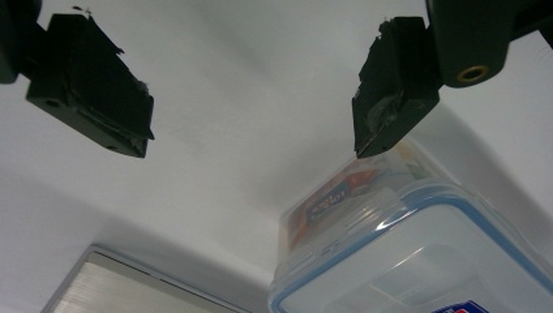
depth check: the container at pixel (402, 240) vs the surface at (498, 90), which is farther The surface at (498, 90).
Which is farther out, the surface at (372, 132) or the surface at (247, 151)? The surface at (247, 151).
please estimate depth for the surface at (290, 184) 20.1 centimetres.
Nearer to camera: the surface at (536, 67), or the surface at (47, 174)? The surface at (536, 67).
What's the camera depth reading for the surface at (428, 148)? 18.4 centimetres.
